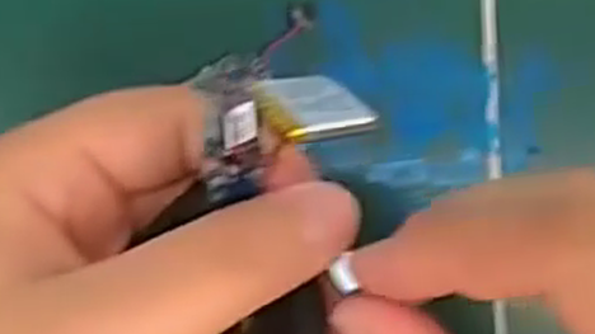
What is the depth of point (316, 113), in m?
0.212
